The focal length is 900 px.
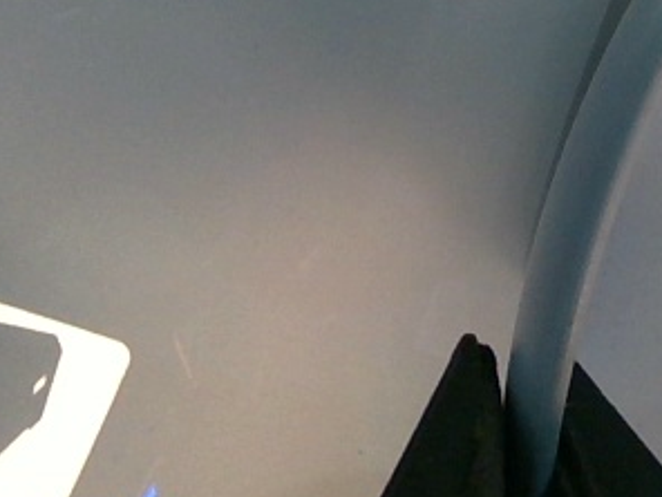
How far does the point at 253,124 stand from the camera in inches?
13.80

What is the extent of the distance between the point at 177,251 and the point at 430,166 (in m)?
0.113

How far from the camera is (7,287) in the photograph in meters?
0.322

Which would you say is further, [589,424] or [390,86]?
[390,86]

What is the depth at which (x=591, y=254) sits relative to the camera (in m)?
0.082

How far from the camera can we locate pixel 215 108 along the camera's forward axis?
34.4 cm

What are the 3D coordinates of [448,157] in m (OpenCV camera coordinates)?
(0.052, -0.040, 0.387)

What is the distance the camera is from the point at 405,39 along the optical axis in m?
0.372

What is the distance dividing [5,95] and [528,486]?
27.4cm

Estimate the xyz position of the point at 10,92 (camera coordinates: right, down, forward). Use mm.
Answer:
(-109, -54, 314)

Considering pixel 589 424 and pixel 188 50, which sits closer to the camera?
pixel 589 424

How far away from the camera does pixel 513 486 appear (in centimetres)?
8.6

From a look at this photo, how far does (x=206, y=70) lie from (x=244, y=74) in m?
0.015

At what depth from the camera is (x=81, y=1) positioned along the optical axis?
31.9 cm

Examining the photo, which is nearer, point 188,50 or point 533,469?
point 533,469

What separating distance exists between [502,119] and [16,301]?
21.3cm

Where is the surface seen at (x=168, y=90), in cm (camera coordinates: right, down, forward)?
(-6.0, -5.9, 33.6)

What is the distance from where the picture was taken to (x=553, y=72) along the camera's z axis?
0.404m

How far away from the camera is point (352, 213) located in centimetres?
37.2

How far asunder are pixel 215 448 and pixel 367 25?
0.179 metres

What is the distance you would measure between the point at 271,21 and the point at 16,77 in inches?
3.76
